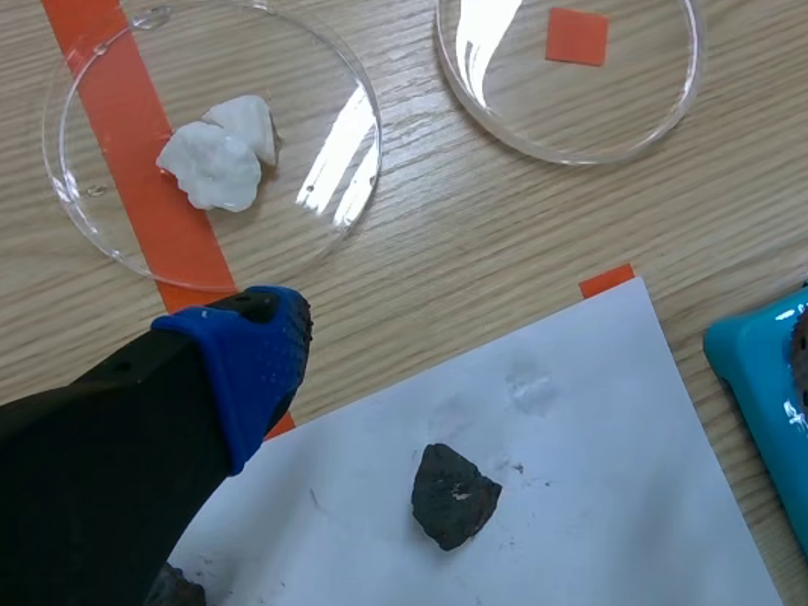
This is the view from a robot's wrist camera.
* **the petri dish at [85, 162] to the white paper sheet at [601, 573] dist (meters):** 0.200
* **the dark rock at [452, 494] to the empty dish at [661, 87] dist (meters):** 0.159
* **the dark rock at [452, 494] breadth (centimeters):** 2.4
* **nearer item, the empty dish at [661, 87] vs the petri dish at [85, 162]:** petri dish
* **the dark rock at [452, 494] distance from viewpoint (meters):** 0.164
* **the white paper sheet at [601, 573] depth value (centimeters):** 18.5
